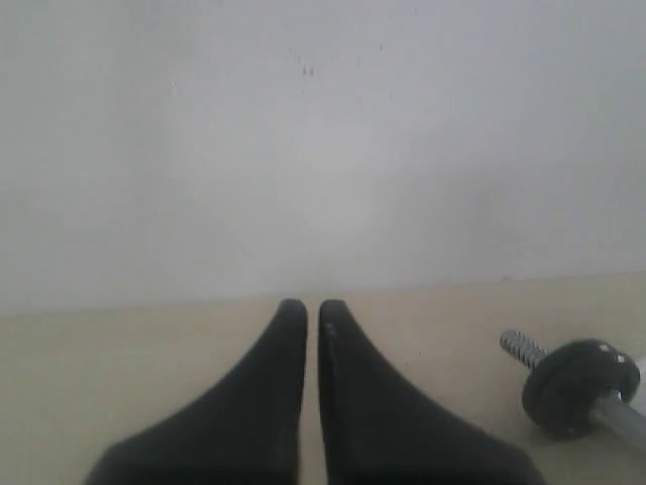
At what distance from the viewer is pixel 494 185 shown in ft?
2.305

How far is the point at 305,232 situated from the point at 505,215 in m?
0.292

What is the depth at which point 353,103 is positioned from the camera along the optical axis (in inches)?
24.65

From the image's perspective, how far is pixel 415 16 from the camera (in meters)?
0.600

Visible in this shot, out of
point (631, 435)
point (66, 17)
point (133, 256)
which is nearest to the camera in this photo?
point (631, 435)

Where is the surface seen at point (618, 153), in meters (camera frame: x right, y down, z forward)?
(0.422, -0.095, 0.712)

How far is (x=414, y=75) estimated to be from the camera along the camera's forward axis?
62.8 centimetres

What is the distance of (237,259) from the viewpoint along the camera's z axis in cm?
67.3

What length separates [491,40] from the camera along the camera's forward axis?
63.0 centimetres

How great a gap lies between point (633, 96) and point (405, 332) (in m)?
0.453

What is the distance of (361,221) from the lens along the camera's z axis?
2.247 feet

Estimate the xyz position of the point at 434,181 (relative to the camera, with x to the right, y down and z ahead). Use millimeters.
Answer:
(157, -54, 686)

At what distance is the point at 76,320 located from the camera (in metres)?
0.668

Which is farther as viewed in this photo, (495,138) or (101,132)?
(495,138)

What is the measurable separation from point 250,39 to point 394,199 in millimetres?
276

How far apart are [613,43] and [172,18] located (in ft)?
1.826

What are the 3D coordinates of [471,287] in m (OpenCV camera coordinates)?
(0.224, 0.100, 0.742)

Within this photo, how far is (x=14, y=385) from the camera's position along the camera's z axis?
528 millimetres

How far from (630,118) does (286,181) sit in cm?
48.6

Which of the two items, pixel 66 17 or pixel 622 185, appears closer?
pixel 66 17

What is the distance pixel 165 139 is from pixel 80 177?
108 mm

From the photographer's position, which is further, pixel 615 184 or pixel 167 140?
pixel 615 184

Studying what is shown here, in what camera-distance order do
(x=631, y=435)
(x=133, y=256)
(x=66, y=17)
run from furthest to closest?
(x=133, y=256) > (x=66, y=17) > (x=631, y=435)
